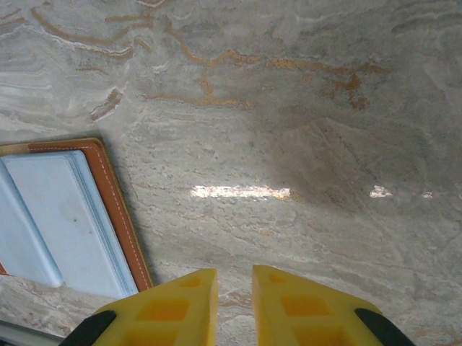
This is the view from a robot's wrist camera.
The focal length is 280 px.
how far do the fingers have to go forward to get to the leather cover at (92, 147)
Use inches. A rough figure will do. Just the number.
2
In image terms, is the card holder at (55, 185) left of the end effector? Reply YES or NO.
YES
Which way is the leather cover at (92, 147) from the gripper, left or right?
left
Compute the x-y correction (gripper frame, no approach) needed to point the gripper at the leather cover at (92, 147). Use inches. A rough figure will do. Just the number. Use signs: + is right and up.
-3, 1
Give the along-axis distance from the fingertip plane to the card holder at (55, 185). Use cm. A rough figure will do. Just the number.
6
